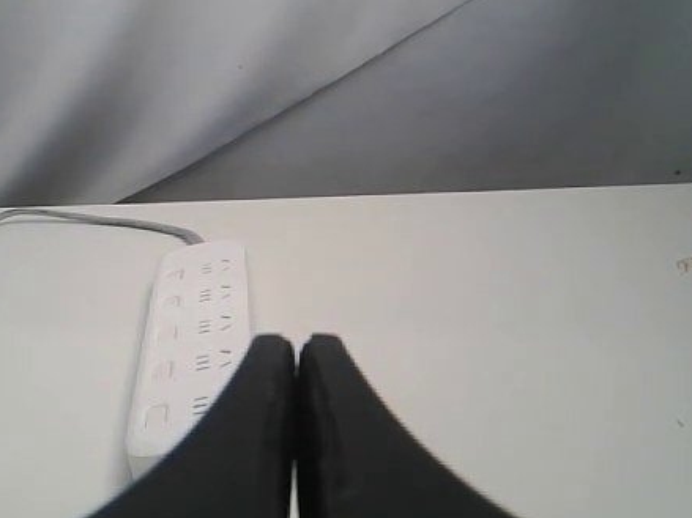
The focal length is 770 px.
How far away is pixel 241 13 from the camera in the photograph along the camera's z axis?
952 mm

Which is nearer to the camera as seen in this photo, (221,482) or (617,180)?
(221,482)

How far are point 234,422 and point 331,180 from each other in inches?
38.34

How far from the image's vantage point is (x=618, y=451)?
41.5 cm

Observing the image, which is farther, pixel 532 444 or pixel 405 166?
pixel 405 166

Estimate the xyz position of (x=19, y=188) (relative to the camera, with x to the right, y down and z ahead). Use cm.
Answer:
(-49.5, -10.7, 114.6)

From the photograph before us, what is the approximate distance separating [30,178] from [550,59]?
752mm

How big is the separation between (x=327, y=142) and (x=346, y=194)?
0.260ft

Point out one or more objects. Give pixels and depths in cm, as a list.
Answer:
- power strip (189, 342): 50.5 cm

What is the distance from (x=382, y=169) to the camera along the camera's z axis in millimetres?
1029

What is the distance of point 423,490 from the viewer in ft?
0.247

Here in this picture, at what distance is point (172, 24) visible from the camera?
3.213ft

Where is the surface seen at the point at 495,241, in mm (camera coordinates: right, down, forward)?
(117, -14, 623)

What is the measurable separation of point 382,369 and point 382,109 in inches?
21.80

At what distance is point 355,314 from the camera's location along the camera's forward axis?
0.559 meters

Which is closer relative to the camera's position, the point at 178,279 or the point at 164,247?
the point at 178,279

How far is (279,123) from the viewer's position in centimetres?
102.4

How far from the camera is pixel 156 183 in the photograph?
1.112 m
